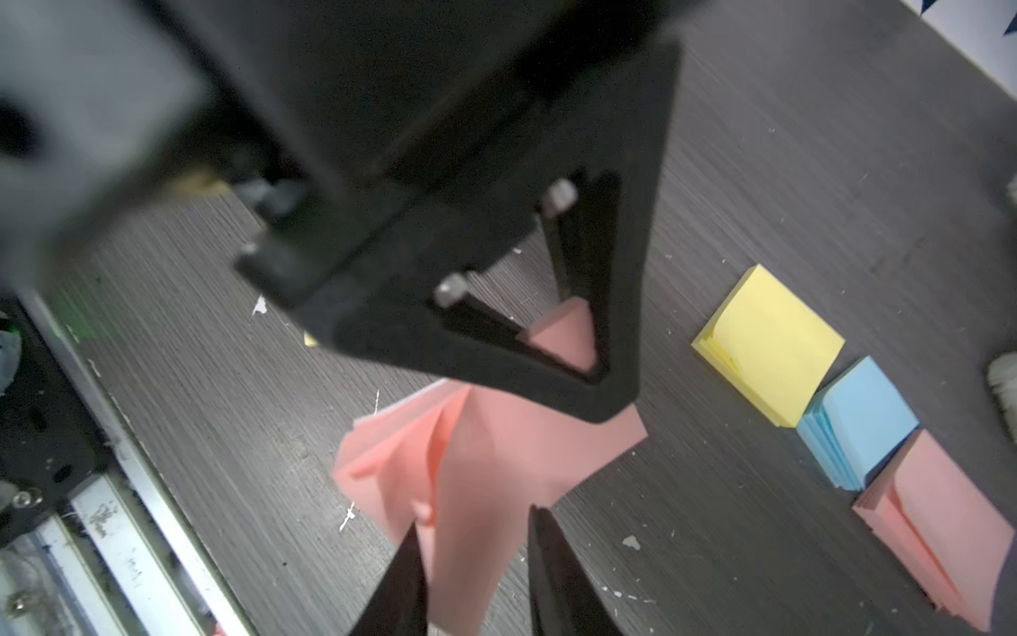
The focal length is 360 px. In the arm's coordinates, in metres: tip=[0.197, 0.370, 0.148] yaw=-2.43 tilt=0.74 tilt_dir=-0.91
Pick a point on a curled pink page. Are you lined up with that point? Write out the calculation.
Curled pink page: at (450, 465)
Where the gripper would land, going straight down: (492, 524)
Offset right in the picture ≈ -0.011 m
Offset up in the picture ≈ 0.015 m
Picture right, in the arm's axes = (cos(yaw), sin(yaw)) = (cos(-2.43), sin(-2.43)) = (-0.757, -0.653)
Picture up, in the arm's axes = (-sin(yaw), cos(yaw)) = (0.653, -0.757)
Move = offset right × picture right + offset up × picture up = -0.011 × (-0.757, -0.653) + 0.015 × (0.653, -0.757) = (0.018, -0.004) m
Goal = tip + move = (0.197, 0.370) + (0.018, -0.004) = (0.215, 0.366) m
Distance to move = √(0.018² + (-0.004)²) = 0.018 m
Lined up (within 0.02 m)? 0.018 < 0.02, so yes
